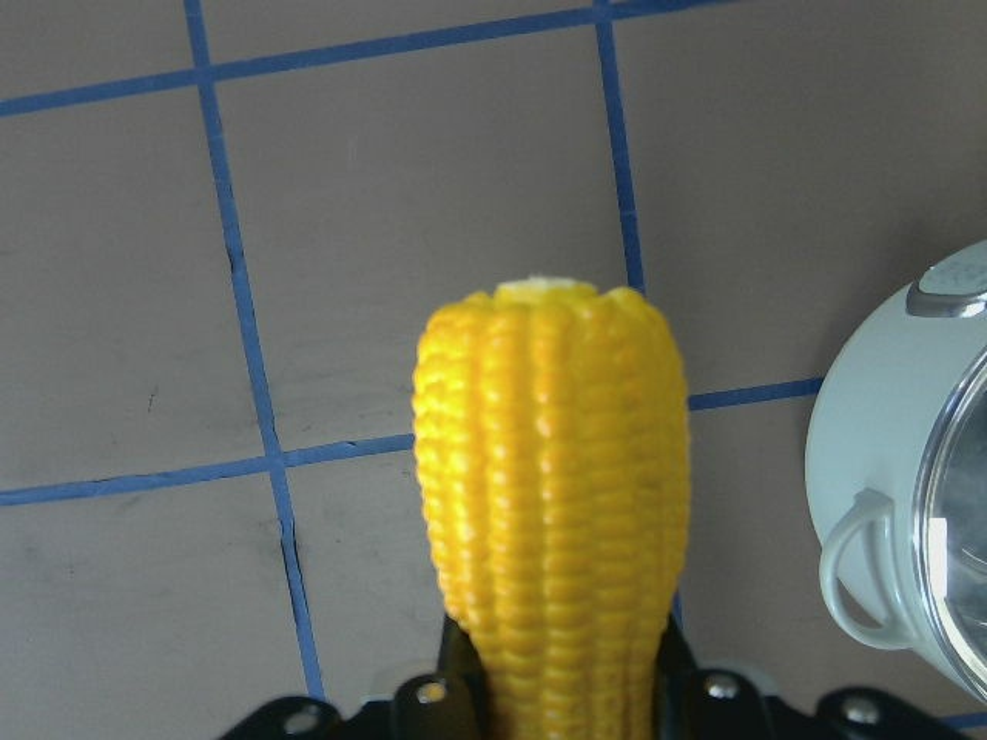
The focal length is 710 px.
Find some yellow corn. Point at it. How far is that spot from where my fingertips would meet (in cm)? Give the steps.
Where the fingertips would meet: at (552, 628), depth ≈ 16.0 cm
Yellow corn: at (549, 400), depth ≈ 11.5 cm
Ahead = object depth − fingertip depth = 11.5 − 16.0 = -4.5 cm
Right of the fingertips ≈ -0.4 cm
Down from the fingertips ≈ -5.3 cm
Distance = √(ahead² + right² + down²) = √((-4.5)² + (-0.4)² + (-5.3)²) = 7.0 cm
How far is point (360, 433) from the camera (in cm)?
45.0
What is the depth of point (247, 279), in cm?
43.9
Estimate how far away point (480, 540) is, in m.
0.121
